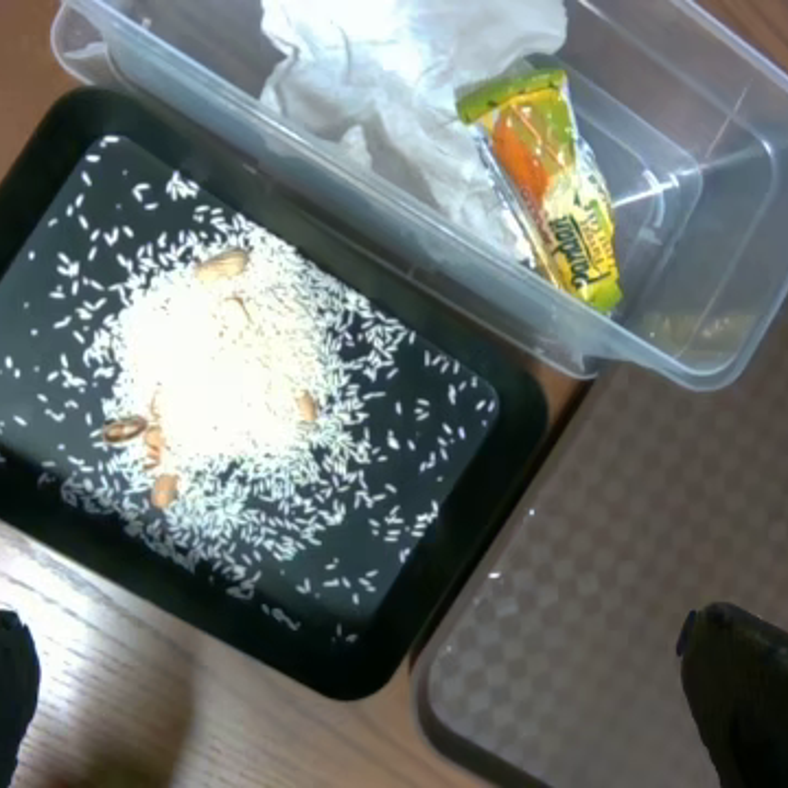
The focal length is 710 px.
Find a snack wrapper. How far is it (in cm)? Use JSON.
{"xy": [515, 110], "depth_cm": 32.9}
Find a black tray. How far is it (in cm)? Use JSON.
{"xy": [344, 666], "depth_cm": 37.3}
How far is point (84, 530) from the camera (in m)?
0.349
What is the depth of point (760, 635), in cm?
8.1
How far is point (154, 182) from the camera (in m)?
0.345
